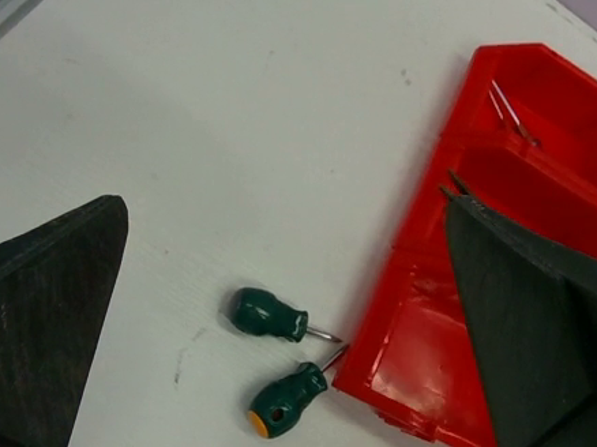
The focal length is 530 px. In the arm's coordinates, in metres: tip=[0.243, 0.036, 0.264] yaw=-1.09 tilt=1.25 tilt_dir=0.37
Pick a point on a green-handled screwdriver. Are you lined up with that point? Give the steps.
Green-handled screwdriver: at (276, 410)
Where the gripper would land, going straight down: (181, 292)
Gap right in the image ≈ 0.067 m
Gap up in the image ≈ -0.080 m
Image right, in the arm's axes = (cos(yaw), sin(yaw)) = (cos(-1.09), sin(-1.09)) = (0.462, -0.887)
Image up, in the arm's axes = (-sin(yaw), cos(yaw)) = (0.887, 0.462)
Move = gap right · image right + gap up · image up = 0.067 · (0.462, -0.887) + (-0.080) · (0.887, 0.462) = (-0.040, -0.096) m
Target = tip + move = (0.243, 0.036) + (-0.040, -0.096) = (0.203, -0.060) m
Distance to move = √((-0.040)² + (-0.096)²) = 0.104 m
Lined up (within 0.02 m)? 0.104 ≥ 0.02, so no
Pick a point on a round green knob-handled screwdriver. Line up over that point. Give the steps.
Round green knob-handled screwdriver: at (261, 312)
Where the gripper would land, going straight down: (181, 292)
Gap right in the image ≈ 0.054 m
Gap up in the image ≈ -0.015 m
Image right, in the arm's axes = (cos(yaw), sin(yaw)) = (cos(-1.09), sin(-1.09)) = (0.462, -0.887)
Image up, in the arm's axes = (-sin(yaw), cos(yaw)) = (0.887, 0.462)
Move = gap right · image right + gap up · image up = 0.054 · (0.462, -0.887) + (-0.015) · (0.887, 0.462) = (0.012, -0.055) m
Target = tip + move = (0.243, 0.036) + (0.012, -0.055) = (0.255, -0.019) m
Distance to move = √(0.012² + (-0.055)²) = 0.056 m
Lined up before moving (within 0.02 m)? 0.056 ≥ 0.02, so no
